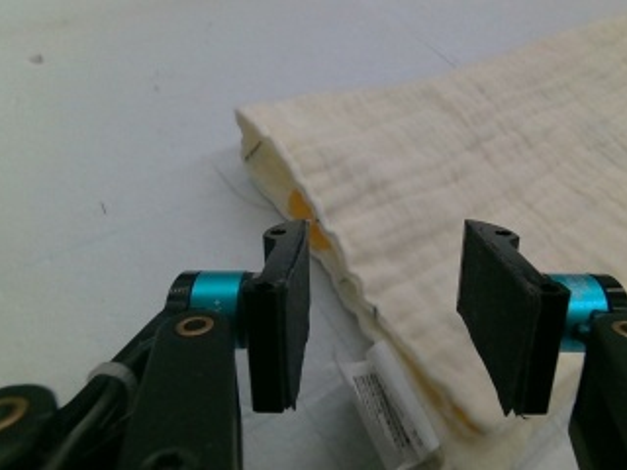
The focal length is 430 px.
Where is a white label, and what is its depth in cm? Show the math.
Location: (390, 402)
Edges: (364, 420), (416, 394)
Size in the image = sqrt((416 - 364)^2 + (420 - 394)^2) = 58 px
Physical size: about 1.7 cm
Distance = focal length * physical size / size in the image = 430 * 1.7 / 58 = 12.6 cm
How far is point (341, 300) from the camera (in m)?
0.139
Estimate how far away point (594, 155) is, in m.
0.199
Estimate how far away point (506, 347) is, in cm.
7.6
